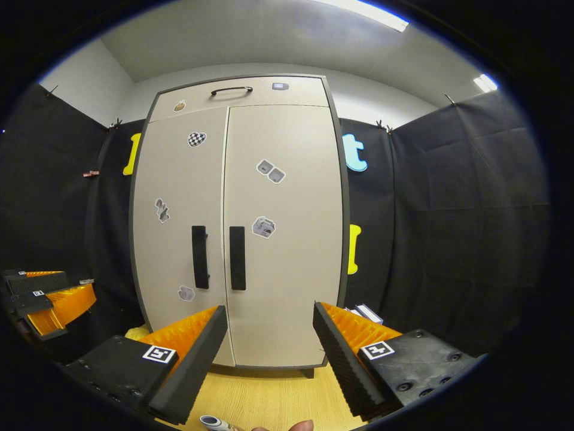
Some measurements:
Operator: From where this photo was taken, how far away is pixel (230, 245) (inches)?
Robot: Estimated at 13.0 in.
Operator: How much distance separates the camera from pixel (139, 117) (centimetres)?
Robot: Estimated at 76.8 cm.
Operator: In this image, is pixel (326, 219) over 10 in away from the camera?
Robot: yes
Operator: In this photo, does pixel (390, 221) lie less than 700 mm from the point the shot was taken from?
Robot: no
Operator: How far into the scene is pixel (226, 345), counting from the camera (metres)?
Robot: 0.344 m.
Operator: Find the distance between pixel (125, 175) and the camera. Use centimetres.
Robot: Pixel (125, 175) sits about 72.8 cm away.
